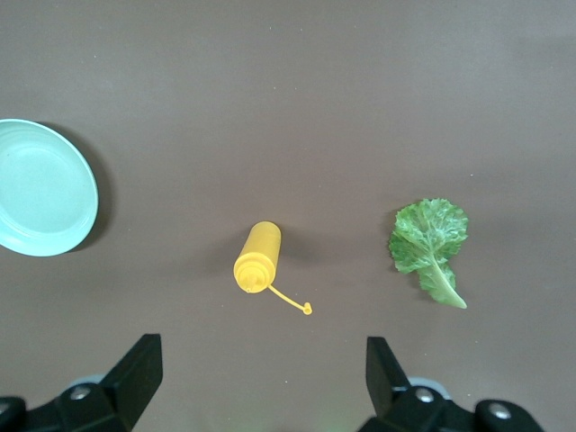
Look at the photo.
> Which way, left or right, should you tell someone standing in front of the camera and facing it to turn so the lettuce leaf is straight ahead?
left
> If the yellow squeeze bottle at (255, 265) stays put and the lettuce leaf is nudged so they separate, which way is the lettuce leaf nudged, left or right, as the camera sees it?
right
